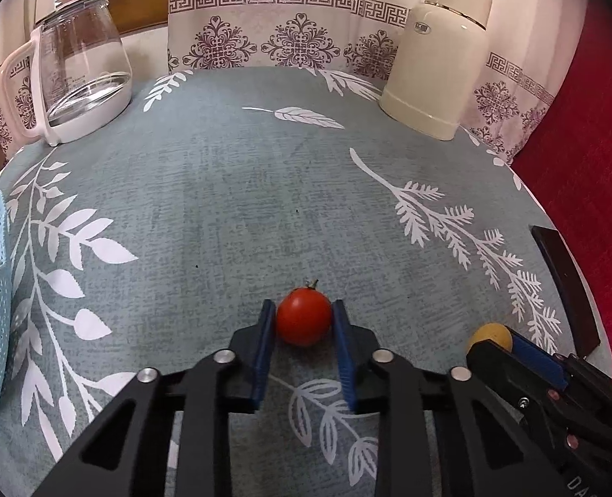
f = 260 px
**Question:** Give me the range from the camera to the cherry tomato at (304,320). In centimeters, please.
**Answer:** The depth is 10.9 cm.

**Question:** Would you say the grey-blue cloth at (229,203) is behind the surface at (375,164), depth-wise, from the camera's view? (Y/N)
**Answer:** N

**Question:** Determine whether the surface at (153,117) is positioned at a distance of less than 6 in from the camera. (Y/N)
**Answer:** N

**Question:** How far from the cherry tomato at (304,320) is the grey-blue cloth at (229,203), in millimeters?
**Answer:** Approximately 99 mm.

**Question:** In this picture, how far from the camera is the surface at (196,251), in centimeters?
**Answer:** 14.3 cm from the camera.

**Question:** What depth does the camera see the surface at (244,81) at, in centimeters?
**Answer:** 30.5 cm or so.

